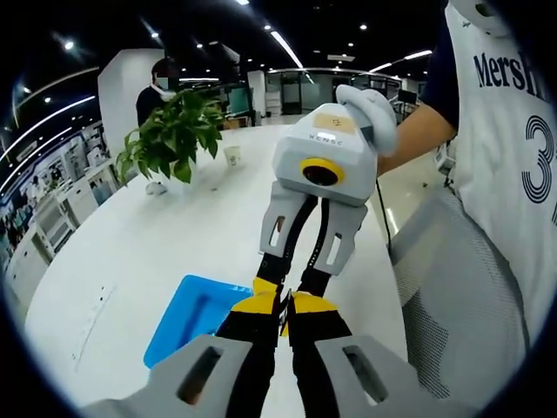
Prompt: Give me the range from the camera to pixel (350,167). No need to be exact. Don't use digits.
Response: Ten centimetres

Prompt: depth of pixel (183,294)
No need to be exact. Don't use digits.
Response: Twenty-three centimetres

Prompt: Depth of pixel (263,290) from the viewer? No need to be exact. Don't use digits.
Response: Fourteen centimetres

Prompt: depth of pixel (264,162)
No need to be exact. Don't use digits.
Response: Seventy-five centimetres

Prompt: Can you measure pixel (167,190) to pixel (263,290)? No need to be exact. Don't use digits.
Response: Sixty-five centimetres

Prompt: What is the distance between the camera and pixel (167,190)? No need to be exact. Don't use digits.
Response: Sixty-one centimetres

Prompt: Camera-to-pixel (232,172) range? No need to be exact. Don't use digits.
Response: Sixty-nine centimetres

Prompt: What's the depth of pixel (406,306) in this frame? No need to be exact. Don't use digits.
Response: Twenty-four centimetres

